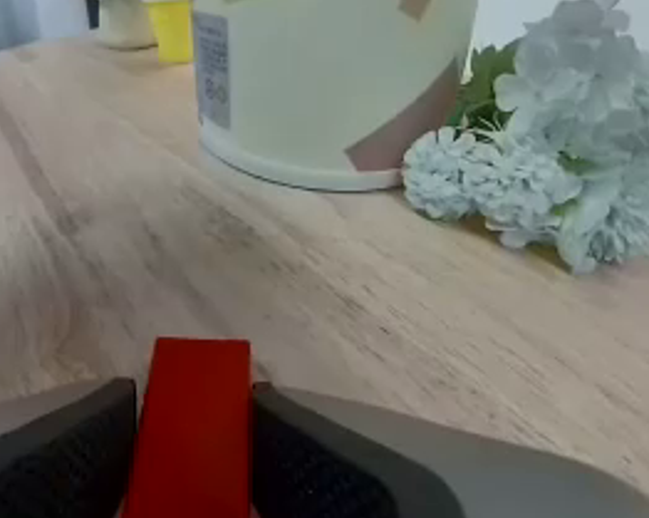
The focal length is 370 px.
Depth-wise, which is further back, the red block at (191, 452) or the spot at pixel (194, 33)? the spot at pixel (194, 33)
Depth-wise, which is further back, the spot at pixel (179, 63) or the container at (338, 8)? the spot at pixel (179, 63)
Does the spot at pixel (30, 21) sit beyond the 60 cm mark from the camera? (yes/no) yes
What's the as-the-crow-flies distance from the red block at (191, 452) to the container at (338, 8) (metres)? 0.169 m
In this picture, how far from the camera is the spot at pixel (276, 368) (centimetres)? 12.5 cm
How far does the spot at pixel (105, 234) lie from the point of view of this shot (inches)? 6.1 in
